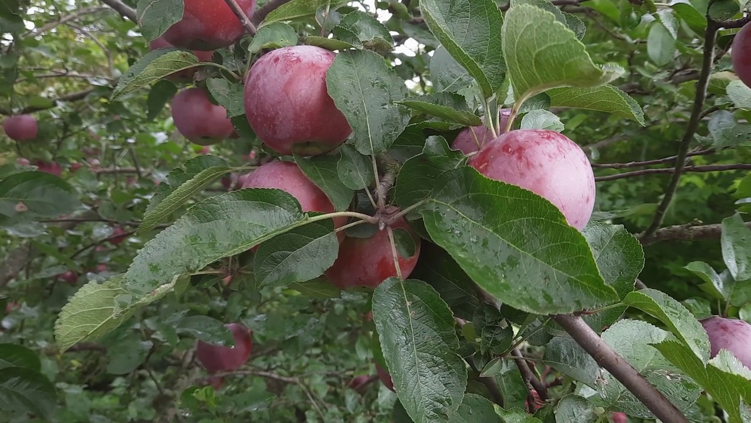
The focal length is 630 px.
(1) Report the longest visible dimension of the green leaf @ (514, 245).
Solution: About 103 millimetres.
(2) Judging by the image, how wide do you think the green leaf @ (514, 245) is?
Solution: About 53 millimetres.
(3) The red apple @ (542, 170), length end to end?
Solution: About 64 millimetres.
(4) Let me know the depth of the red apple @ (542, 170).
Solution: About 339 millimetres.
